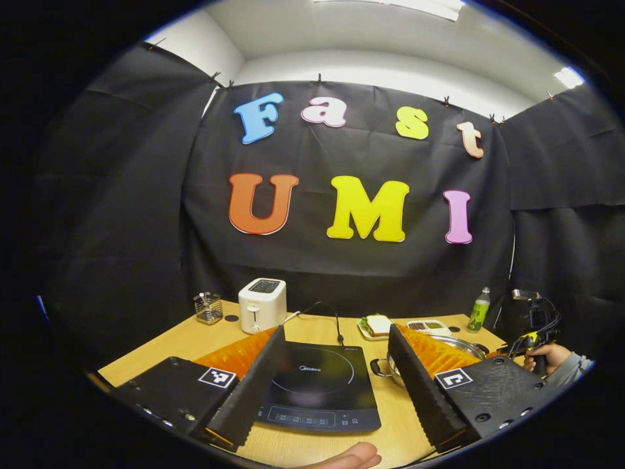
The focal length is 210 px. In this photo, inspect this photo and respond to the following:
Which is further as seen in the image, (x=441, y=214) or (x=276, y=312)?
(x=441, y=214)

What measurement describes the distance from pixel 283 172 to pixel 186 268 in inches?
26.67

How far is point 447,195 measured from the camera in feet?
2.608

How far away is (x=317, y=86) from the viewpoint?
33.27 inches

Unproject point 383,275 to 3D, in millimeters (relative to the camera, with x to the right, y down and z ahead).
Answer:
(301, 202, 834)

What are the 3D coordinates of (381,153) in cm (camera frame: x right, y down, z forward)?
(29.8, -42.0, 83.9)

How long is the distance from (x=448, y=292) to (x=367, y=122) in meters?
1.005

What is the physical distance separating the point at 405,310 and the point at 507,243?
69.4 cm

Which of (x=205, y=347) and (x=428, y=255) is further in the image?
(x=428, y=255)

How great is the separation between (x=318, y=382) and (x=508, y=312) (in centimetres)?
99.6

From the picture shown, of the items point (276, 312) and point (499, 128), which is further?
point (499, 128)

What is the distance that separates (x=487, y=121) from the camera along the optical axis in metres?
0.759

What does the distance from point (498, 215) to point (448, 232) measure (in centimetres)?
34.9

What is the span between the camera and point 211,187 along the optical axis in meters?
0.868

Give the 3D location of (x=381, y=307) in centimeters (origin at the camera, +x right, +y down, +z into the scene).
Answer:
(29.8, 37.0, 83.1)

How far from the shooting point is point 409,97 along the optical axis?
2.686 ft

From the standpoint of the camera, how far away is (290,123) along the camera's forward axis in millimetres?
857

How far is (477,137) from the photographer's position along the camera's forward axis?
77.5 centimetres

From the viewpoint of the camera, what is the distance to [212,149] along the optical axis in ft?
2.836

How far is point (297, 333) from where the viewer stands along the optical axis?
623 mm

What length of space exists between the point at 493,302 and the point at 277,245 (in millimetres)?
1103
